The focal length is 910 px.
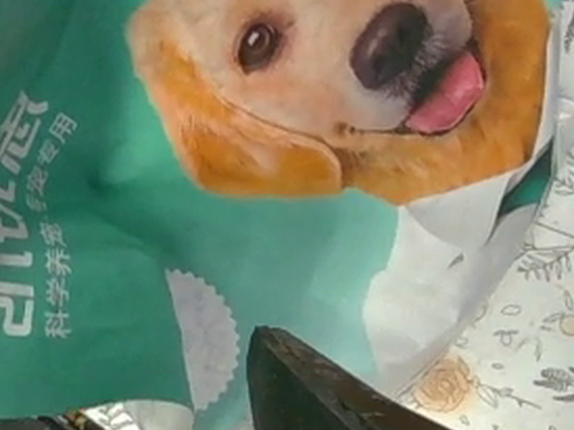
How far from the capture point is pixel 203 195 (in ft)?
0.79

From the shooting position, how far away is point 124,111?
221 millimetres

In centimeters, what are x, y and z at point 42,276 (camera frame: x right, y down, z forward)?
(-5.5, 1.4, 19.9)

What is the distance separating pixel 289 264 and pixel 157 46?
0.08 m

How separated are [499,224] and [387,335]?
0.05 m

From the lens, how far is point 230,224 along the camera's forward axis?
0.816ft

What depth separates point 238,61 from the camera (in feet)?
0.74

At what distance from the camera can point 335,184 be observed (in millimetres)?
255

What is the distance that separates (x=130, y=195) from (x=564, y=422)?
291 millimetres

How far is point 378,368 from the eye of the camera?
0.30m

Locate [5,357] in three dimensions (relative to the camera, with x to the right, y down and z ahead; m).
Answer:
(-0.060, 0.031, 0.186)

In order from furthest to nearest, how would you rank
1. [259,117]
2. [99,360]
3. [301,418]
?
1. [259,117]
2. [99,360]
3. [301,418]

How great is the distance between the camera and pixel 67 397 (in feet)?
0.63

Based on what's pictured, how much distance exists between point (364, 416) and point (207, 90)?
0.14 m

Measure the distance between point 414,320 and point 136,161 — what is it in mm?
111

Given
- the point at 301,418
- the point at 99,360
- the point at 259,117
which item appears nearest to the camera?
the point at 301,418

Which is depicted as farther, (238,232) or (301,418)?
(238,232)

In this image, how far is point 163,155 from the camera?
231 mm

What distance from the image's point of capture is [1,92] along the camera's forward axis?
0.612ft

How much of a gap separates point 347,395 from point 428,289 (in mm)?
182

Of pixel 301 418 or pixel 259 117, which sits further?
pixel 259 117

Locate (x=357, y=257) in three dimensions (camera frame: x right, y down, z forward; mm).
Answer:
(19, 13, 275)
